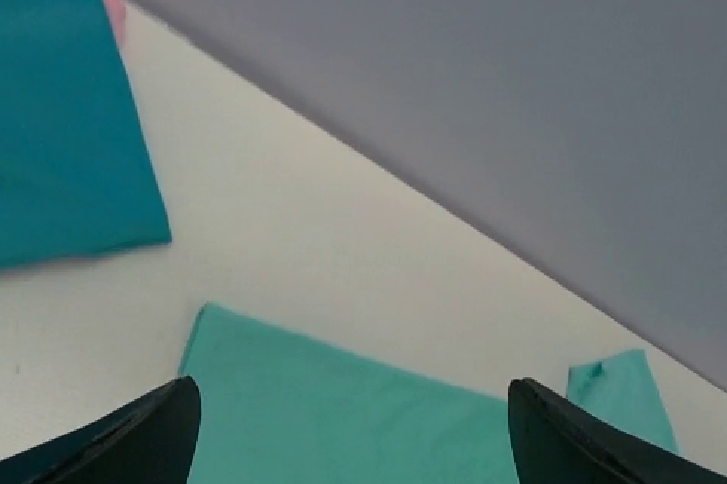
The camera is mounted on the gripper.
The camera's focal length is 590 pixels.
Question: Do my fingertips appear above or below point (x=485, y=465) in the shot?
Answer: Above

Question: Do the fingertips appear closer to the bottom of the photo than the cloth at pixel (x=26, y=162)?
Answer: Yes

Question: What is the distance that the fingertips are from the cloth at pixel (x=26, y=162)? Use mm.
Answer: About 305 millimeters

